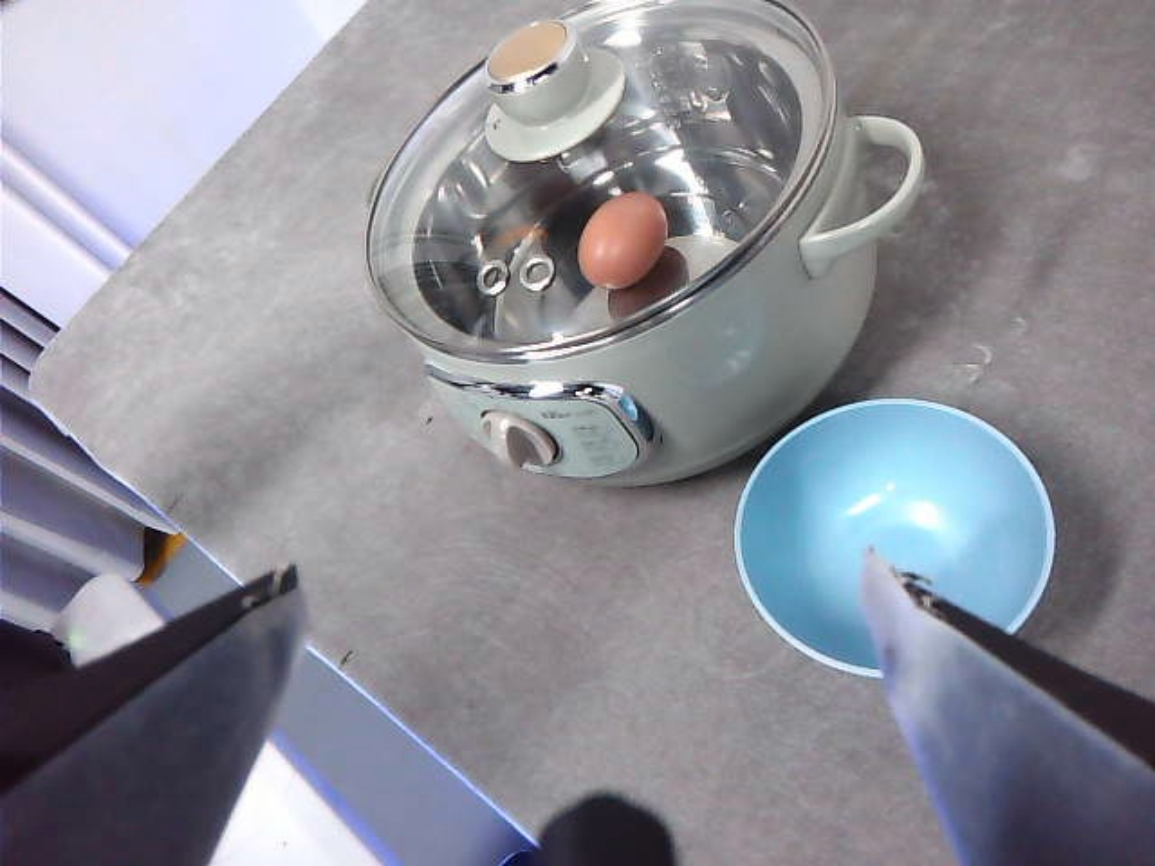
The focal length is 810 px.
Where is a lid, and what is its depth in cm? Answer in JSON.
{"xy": [722, 109], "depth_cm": 42.7}
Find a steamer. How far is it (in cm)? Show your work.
Position in the image: (758, 379)
Edge pixels: (452, 414), (829, 54)
Span in pixels = sqrt((829 - 452)**2 + (414 - 54)**2) = 521 px
True span ~ 23.5 cm
Depth = focal length * true span / span in pixels = 810 * 23.5 / 521 = 36.5 cm
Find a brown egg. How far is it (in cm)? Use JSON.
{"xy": [623, 240], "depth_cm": 42.6}
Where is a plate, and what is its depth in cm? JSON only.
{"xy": [894, 533], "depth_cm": 36.8}
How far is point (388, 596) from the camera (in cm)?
47.2
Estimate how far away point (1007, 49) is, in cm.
50.2
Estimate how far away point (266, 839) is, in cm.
42.9
